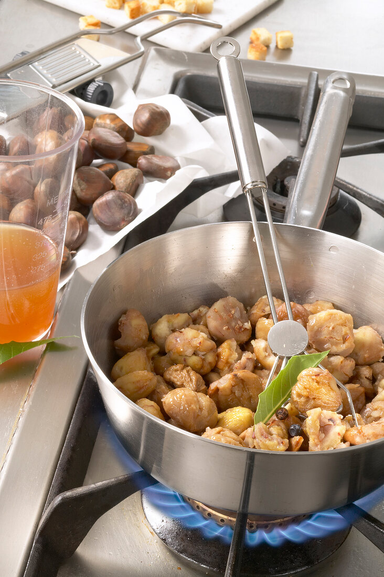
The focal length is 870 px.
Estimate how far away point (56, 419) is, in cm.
47.7
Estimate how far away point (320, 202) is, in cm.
52.7
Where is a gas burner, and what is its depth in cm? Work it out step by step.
Pixel: (279, 200)
Edges: (228, 201), (361, 213)
Apparent size = √((361 - 228)² + (213 - 201)²) = 134 px
Real size ≈ 9.7 cm
Distance from the camera = focal length · real size / apparent size = 870 · 9.7 / 134 = 63.0 cm
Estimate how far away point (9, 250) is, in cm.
49.1
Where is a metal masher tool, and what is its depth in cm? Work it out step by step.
Pixel: (257, 186)
Edges: (219, 39), (355, 423)
Apparent size = √((355 - 219)² + (423 - 39)²) = 407 px
Real size ≈ 23.6 cm
Distance from the camera = focal length · real size / apparent size = 870 · 23.6 / 407 = 50.4 cm
